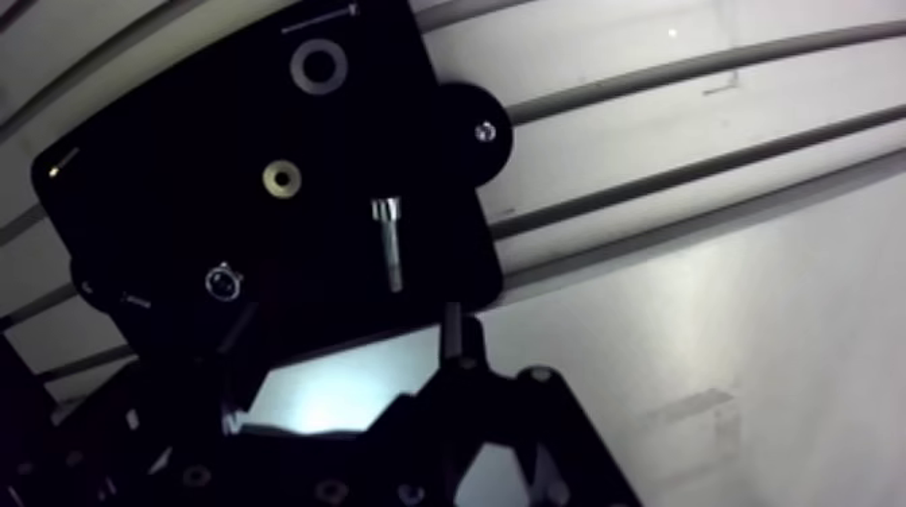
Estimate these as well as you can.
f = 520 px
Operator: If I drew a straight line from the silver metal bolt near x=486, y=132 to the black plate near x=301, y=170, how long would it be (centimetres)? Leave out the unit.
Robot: 7.9
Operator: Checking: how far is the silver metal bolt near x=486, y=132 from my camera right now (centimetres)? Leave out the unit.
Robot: 20.3
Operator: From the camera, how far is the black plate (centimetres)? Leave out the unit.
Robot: 21.1
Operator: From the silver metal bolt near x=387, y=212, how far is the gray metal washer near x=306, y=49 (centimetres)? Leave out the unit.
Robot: 7.6
